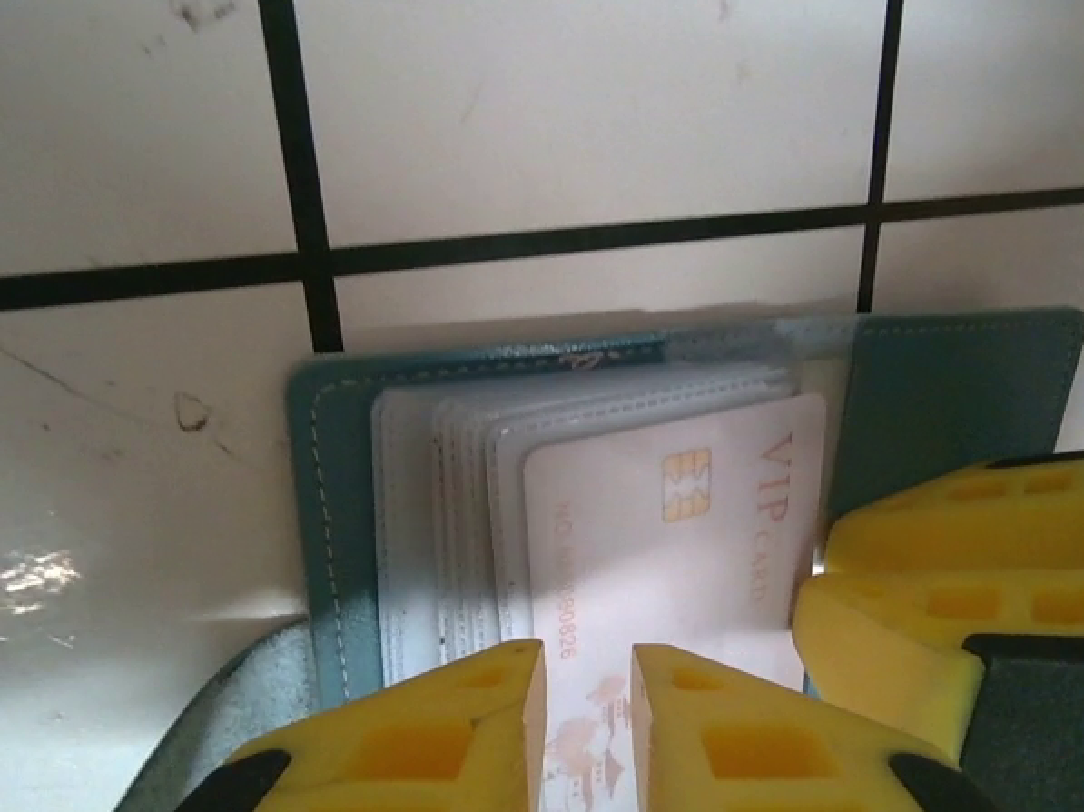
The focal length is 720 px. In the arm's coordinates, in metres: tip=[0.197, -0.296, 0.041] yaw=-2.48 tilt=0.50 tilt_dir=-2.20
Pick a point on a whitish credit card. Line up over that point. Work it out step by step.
Whitish credit card: at (674, 520)
Going straight down, the gripper lands at: (538, 614)
Gap right in the picture ~ 0.024 m
Gap up in the picture ~ 0.011 m
Picture right, in the arm's axes = (cos(yaw), sin(yaw)) = (cos(-2.48), sin(-2.48)) = (-0.789, -0.614)
Picture up, in the arm's axes = (-sin(yaw), cos(yaw)) = (0.614, -0.789)
Move = gap right * picture right + gap up * picture up = 0.024 * (-0.789, -0.614) + 0.011 * (0.614, -0.789) = (-0.012, -0.023) m
Goal = tip + move = (0.197, -0.296) + (-0.012, -0.023) = (0.185, -0.319) m
Length of the move = sqrt((-0.012)**2 + (-0.023)**2) = 0.026 m
Lined up before the move (within 0.02 m)? 0.026 >= 0.02, so no
